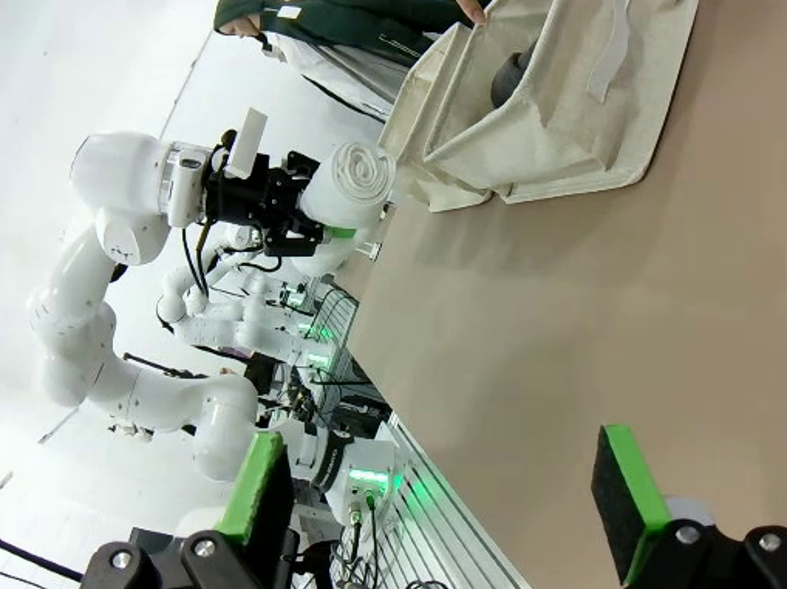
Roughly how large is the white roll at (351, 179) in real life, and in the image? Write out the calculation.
Physical span ≈ 9.5 cm
Endpoints: (331, 224), (368, 145)
Apparent span = √((368 − 331)² + (224 − 145)²) = 87 px
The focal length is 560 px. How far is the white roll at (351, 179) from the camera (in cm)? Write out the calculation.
Distance from the camera = focal length × physical span ÷ apparent span = 560 × 9.5 ÷ 87 = 61.1 cm
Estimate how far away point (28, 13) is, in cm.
345.7
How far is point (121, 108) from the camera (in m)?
3.91
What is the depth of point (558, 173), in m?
0.49
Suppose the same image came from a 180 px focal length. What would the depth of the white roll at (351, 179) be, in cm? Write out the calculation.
Distance from the camera = focal length × physical span ÷ apparent span = 180 × 9.5 ÷ 87 = 19.7 cm
